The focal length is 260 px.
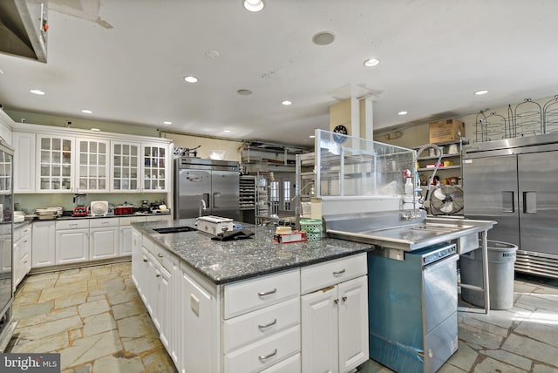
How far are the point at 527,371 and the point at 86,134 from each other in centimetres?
629

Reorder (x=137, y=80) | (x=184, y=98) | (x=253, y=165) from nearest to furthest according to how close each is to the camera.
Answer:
1. (x=137, y=80)
2. (x=184, y=98)
3. (x=253, y=165)

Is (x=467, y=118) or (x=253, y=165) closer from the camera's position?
(x=467, y=118)

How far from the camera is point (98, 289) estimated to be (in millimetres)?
3414

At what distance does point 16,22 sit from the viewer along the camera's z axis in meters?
1.11

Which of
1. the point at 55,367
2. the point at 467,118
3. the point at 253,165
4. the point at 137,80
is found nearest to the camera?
the point at 55,367

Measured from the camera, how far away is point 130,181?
5.13 metres

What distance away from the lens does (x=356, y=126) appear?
3.83 m

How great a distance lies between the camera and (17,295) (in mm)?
3246

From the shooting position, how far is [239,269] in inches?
52.1

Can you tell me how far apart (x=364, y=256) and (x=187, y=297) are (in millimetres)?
1176

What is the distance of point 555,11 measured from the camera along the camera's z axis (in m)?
2.04

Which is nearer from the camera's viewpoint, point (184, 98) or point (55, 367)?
point (55, 367)

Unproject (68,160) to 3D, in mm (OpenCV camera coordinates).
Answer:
(-3664, -448, 4559)

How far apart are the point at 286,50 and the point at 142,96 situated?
230 cm

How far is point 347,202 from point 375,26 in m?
1.50

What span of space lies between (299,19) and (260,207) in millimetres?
4904

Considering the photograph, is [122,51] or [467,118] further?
[467,118]

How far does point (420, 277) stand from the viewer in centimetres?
168

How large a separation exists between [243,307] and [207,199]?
462cm

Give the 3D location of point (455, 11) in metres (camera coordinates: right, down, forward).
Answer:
(1.36, -1.34, 2.01)

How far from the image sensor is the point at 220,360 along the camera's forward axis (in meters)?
1.21

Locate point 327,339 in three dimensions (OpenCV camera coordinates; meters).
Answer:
(0.29, 0.92, 1.57)
